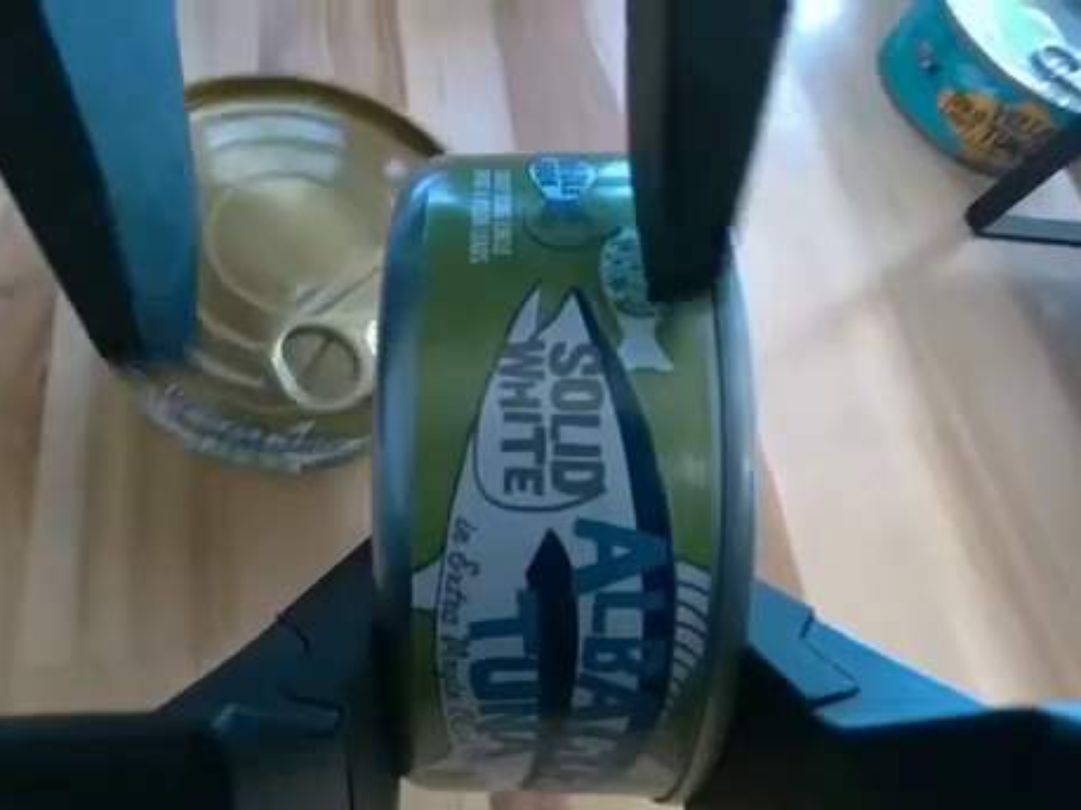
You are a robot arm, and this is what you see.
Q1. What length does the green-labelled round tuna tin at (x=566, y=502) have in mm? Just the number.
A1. 68

